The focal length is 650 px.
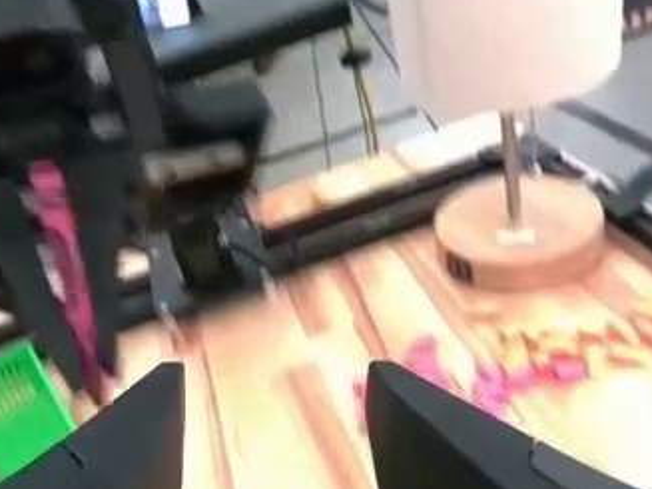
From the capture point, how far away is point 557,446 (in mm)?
455

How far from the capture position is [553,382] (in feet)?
1.641

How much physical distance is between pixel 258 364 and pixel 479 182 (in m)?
0.323

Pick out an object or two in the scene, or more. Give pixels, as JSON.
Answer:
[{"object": "crayon", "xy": [60, 260]}]

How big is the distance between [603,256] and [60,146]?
50.2 centimetres

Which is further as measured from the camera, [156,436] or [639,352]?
[639,352]

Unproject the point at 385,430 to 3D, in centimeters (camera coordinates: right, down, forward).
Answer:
(0.9, 2.8, 9.8)

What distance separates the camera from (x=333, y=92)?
3.279m

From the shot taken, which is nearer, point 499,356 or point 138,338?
point 499,356

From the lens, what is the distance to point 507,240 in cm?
59.7

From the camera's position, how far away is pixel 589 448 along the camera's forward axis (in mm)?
449

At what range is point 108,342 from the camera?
21.3 centimetres

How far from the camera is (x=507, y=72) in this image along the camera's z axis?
1.557 feet

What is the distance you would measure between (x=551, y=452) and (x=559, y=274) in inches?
20.78

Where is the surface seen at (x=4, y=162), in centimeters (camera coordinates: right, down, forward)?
(-11.7, -3.0, 22.2)

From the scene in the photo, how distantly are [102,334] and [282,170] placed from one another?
8.329 ft

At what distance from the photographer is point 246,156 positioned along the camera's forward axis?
274 mm

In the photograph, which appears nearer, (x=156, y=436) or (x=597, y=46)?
(x=156, y=436)
